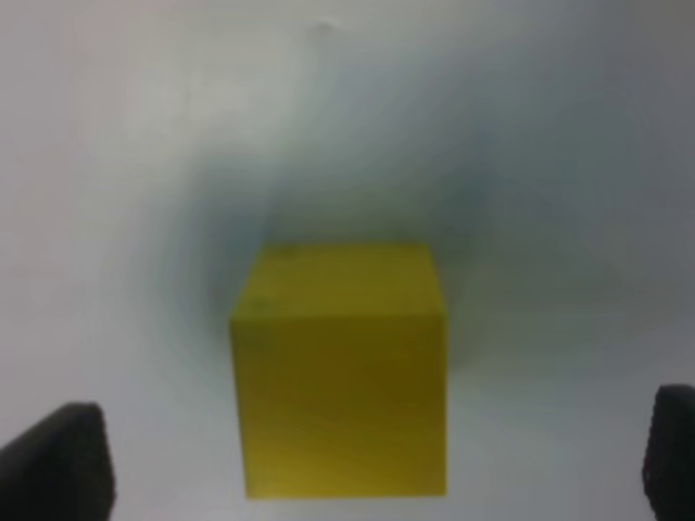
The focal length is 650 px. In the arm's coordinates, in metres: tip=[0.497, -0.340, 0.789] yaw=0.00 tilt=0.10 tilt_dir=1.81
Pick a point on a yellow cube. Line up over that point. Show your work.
Yellow cube: pixel (342, 365)
Spot straight below the gripper: (370, 426)
Offset right in the picture ~ -0.006 m
Offset up in the picture ~ 0.012 m
Picture right, in the arm's axes = (cos(yaw), sin(yaw)) = (cos(0.00), sin(0.00)) = (1.000, 0.000)
Picture up, in the arm's axes = (-sin(yaw), cos(yaw)) = (0.000, 1.000)
Move = offset right * picture right + offset up * picture up = -0.006 * (1.000, 0.000) + 0.012 * (0.000, 1.000) = (-0.006, 0.012) m
New position = tip + move = (0.497, -0.340) + (-0.006, 0.012) = (0.491, -0.328) m
Length of the move = sqrt((-0.006)**2 + 0.012**2) = 0.013 m
Lined up before the move (within 0.02 m)? 0.013 < 0.02, so yes
